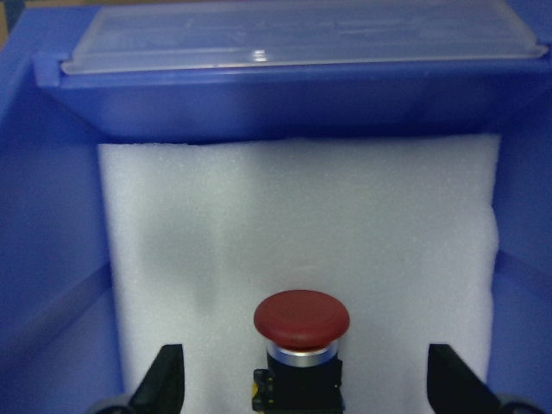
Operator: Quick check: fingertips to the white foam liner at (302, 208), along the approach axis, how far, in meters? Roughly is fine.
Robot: 0.02 meters
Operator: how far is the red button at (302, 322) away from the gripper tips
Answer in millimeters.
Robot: 16 millimeters
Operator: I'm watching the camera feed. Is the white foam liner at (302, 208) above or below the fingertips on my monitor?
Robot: above
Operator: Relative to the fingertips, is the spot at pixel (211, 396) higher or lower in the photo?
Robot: lower
